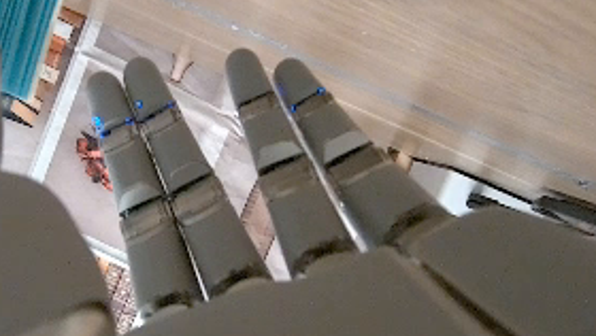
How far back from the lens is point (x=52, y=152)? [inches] 20.0 in
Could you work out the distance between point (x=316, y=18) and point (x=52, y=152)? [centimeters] 40.5 cm
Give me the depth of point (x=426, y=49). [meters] 0.233 m
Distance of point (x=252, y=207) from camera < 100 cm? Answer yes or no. yes
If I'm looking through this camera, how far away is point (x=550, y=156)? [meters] 0.370 m
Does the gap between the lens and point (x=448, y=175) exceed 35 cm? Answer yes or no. yes
